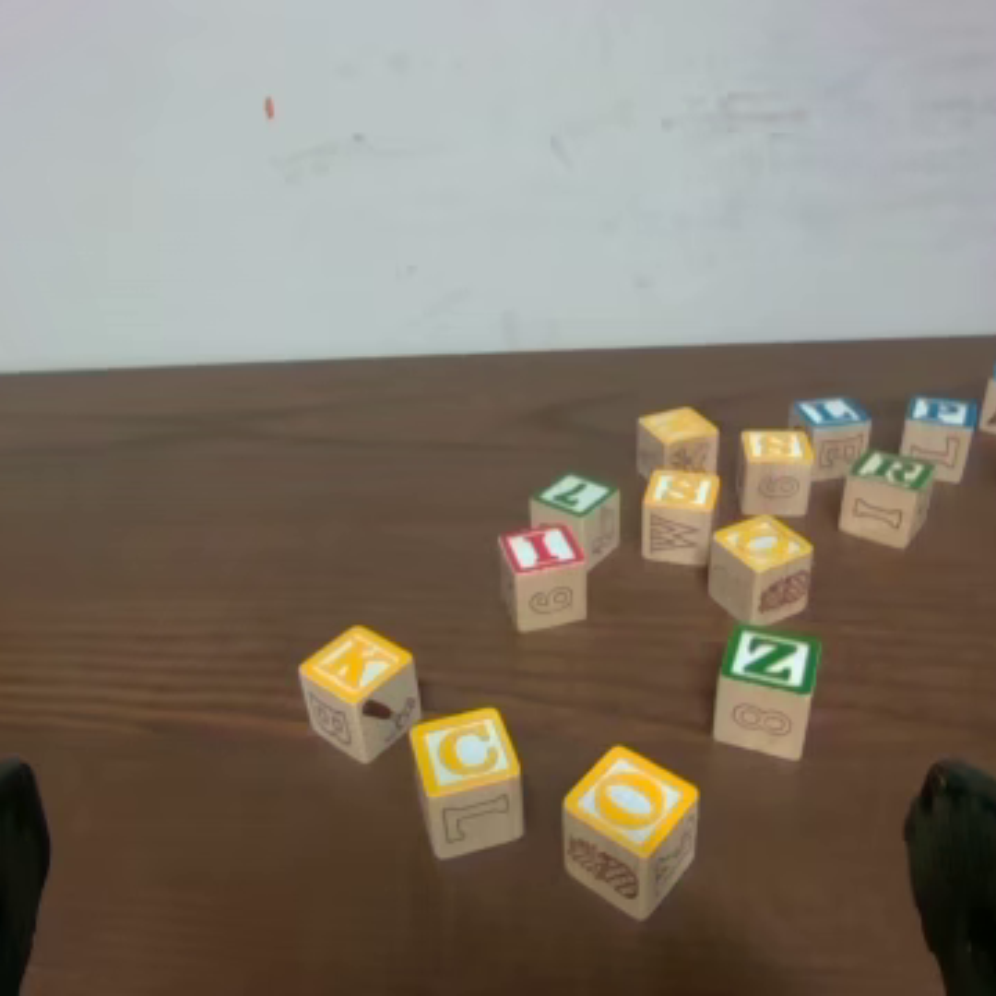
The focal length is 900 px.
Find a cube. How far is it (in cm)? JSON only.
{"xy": [632, 814], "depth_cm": 25.3}
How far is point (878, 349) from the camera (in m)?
0.572
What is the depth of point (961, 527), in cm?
40.5
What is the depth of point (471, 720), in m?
0.287
